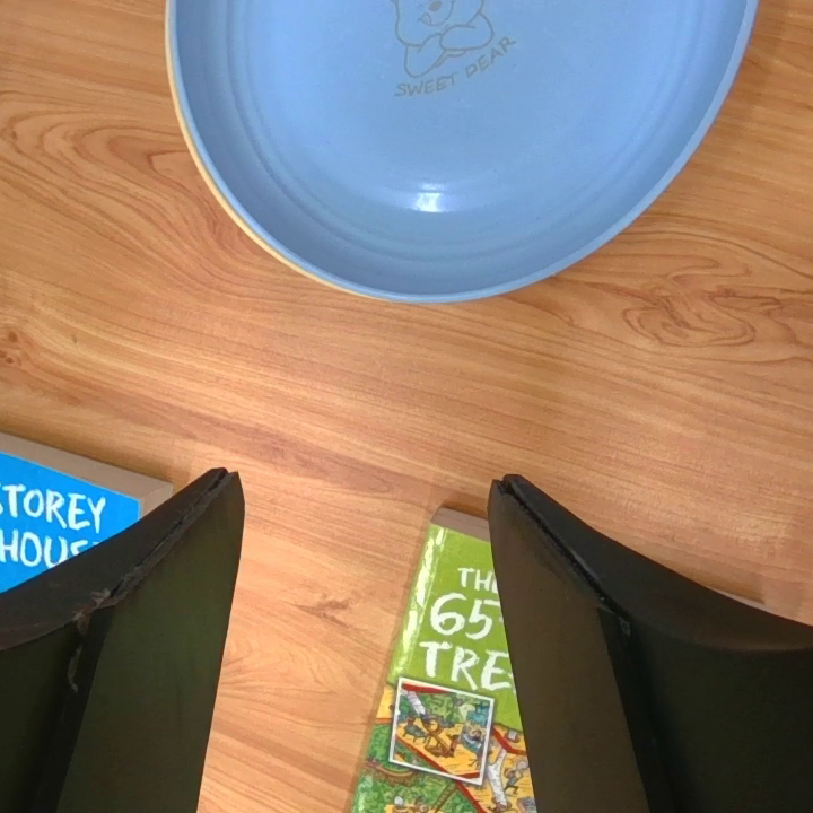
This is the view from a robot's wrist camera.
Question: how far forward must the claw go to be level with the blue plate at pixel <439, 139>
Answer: 6.6 in

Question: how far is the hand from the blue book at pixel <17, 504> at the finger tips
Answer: 9.4 in

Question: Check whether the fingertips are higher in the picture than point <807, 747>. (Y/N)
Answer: Y

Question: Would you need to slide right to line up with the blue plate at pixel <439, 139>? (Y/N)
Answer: Y

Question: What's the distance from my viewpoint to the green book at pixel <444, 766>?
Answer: 11.4 in

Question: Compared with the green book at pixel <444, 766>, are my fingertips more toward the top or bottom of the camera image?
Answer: top

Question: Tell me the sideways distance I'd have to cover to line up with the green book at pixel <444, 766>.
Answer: 1.3 in to the right

